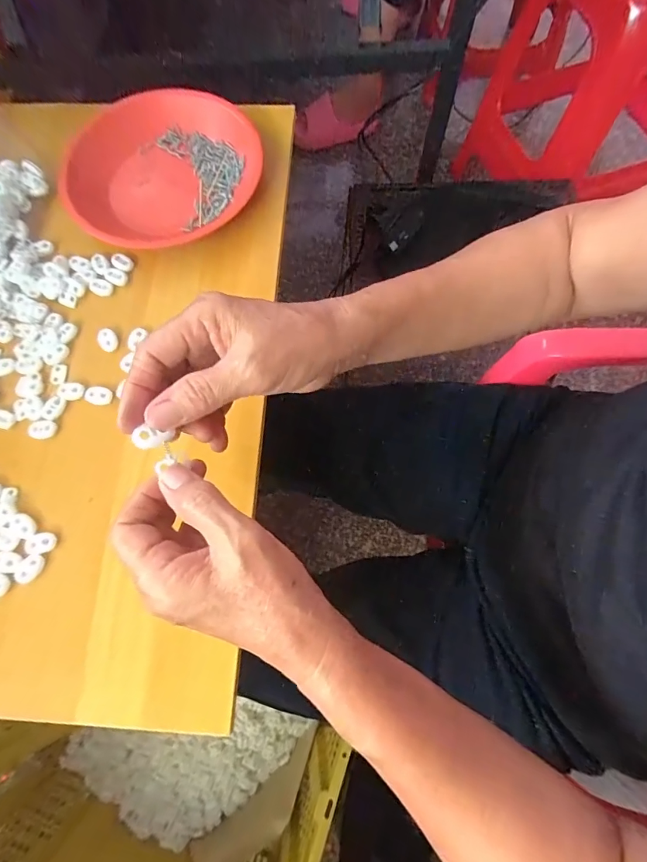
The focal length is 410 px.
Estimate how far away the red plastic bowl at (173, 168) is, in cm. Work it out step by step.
Opposite edges: (61, 169), (262, 168)
Real size ≈ 20.4 cm
Apparent size = sqrt((262 - 61)^2 + (169 - 168)^2) = 201 px
Depth = focal length * real size / apparent size = 410 * 20.4 / 201 = 41.6 cm
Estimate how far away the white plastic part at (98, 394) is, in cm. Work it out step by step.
Opposite edges: (83, 395), (113, 395)
Real size ≈ 2.6 cm
Apparent size = 113 - 83 = 30 px
Depth = focal length * real size / apparent size = 410 * 2.6 / 30 = 35.5 cm
